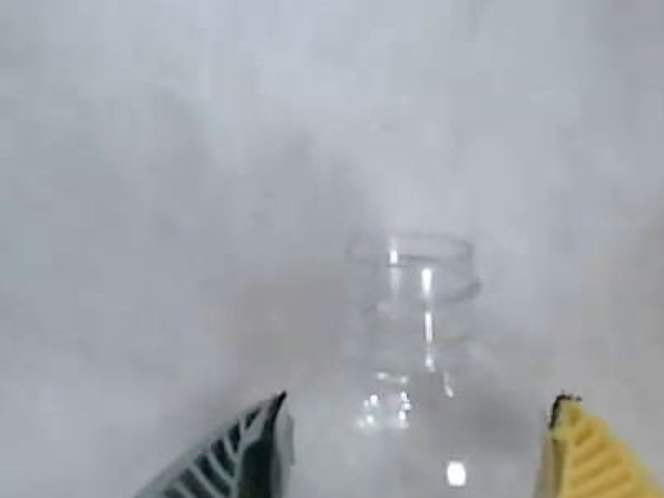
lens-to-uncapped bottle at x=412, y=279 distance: 131 millimeters
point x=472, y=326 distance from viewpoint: 130 millimeters
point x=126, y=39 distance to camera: 134 millimeters
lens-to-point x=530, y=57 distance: 126 millimeters
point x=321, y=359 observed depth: 137 millimeters
